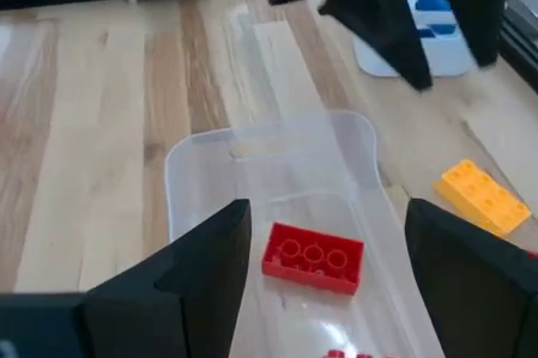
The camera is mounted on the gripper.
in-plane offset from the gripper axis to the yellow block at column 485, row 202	13.9 centimeters to the right; 8.8 centimeters down
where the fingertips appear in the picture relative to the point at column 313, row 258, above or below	above
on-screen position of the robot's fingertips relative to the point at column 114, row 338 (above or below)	above
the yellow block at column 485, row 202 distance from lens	30.2 centimeters
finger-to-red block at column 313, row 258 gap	17.2 centimeters
